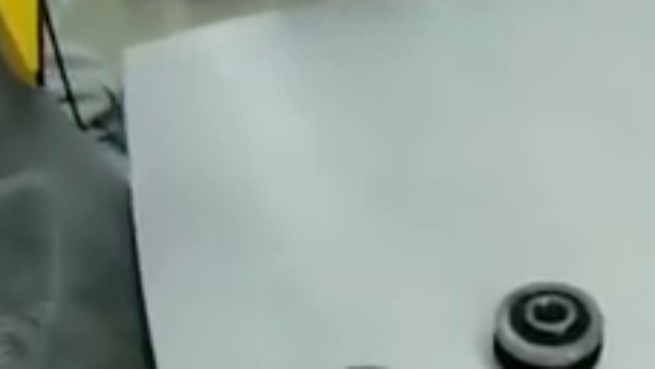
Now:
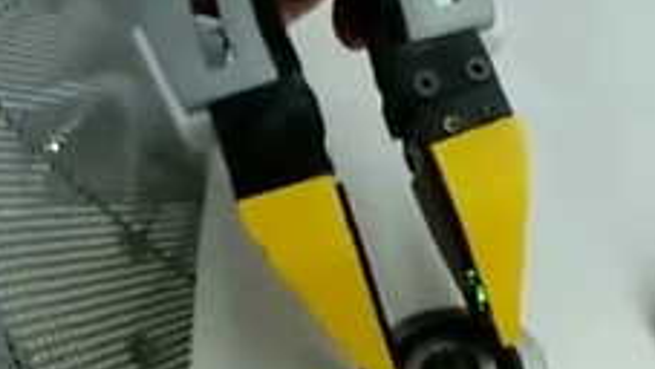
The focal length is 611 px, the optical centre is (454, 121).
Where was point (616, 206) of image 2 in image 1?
[452, 281]
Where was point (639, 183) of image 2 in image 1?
[468, 262]
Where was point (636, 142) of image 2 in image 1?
[464, 230]
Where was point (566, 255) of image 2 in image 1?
[420, 321]
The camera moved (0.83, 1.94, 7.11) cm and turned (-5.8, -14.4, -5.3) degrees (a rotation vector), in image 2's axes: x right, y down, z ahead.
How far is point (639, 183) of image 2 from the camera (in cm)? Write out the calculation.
In image 1: (468, 262)
Lens distortion: small
Corrected for the turn = (468, 262) rotated by (5.8, 14.4, 5.3) degrees = (613, 210)
Parallax in y = 210 − 183 = 27 px
Pixels from centre = 210 − 121 = 89 px
Depth = (focal length × move down − pixels from centre × move ahead) / parallax = (611 × 1.94 − 89 × 7.11) / 27 = (1185.34 − 632.79) / 27 = 552.55 / 27 = 20.5 cm
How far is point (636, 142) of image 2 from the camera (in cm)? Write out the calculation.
In image 1: (464, 230)
Lens distortion: small
Corrected for the turn = (464, 230) rotated by (5.8, 14.4, 5.3) degrees = (613, 177)
Parallax in y = 177 − 142 = 35 px
Pixels from centre = 177 − 121 = 56 px
Depth = (focal length × move down − pixels from centre × move ahead) / parallax = (611 × 1.94 − 56 × 7.11) / 35 = (1185.34 − 398.16) / 35 = 787.18 / 35 = 22.5 cm
